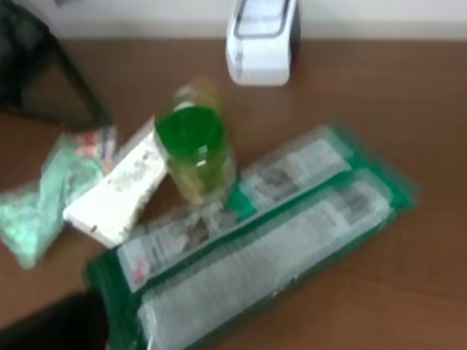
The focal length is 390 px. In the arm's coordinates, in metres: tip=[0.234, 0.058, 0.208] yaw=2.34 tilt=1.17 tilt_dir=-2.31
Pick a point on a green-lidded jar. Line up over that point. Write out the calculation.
Green-lidded jar: pixel (190, 130)
Where the gripper would land: below the image
Offset right in the image ~ -0.116 m
Offset up in the image ~ 0.241 m
Image right, in the arm's axes = (cos(yaw), sin(yaw)) = (cos(2.34), sin(2.34)) = (-0.696, 0.718)
Image up, in the arm's axes = (-sin(yaw), cos(yaw)) = (-0.718, -0.696)
Move = offset right * image right + offset up * image up = -0.116 * (-0.696, 0.718) + 0.241 * (-0.718, -0.696) = (-0.092, -0.251) m
Target = tip + move = (0.234, 0.058) + (-0.092, -0.251) = (0.142, -0.193) m
Distance to move = sqrt((-0.092)**2 + (-0.251)**2) = 0.267 m
Lined up already (within 0.02 m)? 0.267 >= 0.02, so no
